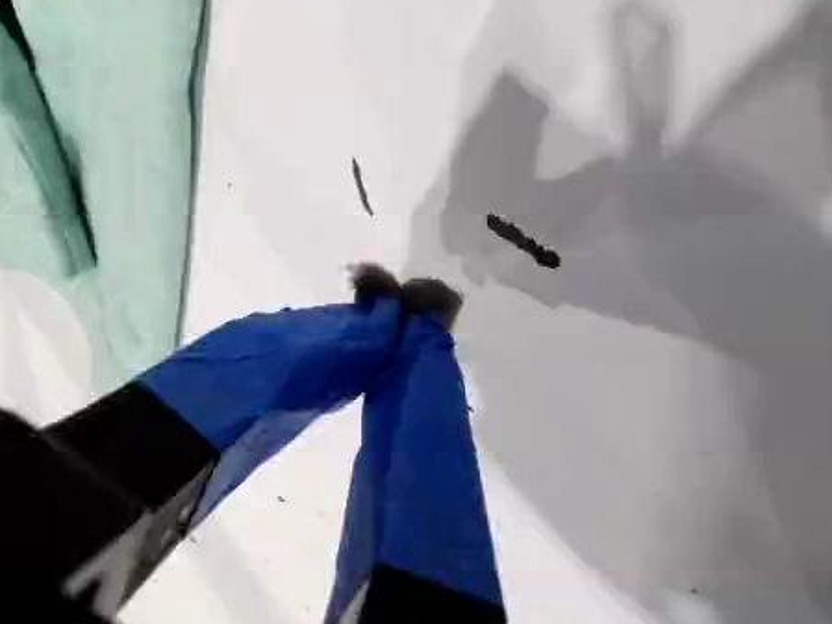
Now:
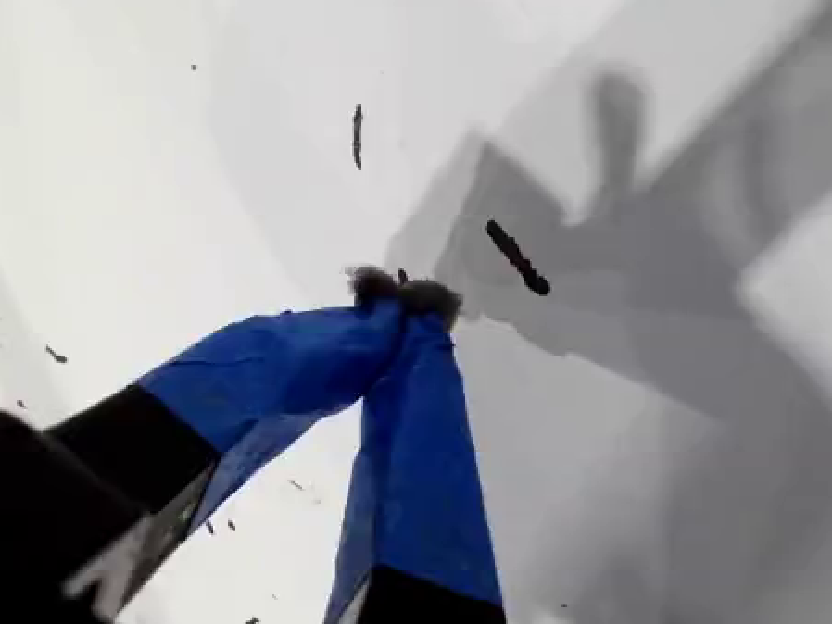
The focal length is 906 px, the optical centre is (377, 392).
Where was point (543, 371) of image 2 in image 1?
[566, 334]
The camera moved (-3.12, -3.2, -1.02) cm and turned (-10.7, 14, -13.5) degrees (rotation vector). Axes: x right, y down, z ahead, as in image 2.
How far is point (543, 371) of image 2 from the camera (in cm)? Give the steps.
Same point in image 1: (566, 334)
Lens distortion: small
Corrected for the turn = (566, 334) rotated by (10.7, -14, 13.5) degrees = (374, 185)
Parallax in y = 185 - 371 = -186 px
Pixels from centre = 185 - 392 = -207 px
Depth = (focal length * move down - pixels from centre * move ahead) / parallax = (906 * (-3.2) - (-207) * (-1.02)) / (-186) = (-2899.2 - 211.14) / (-186) = -3110.34 / (-186) = 16.7 cm
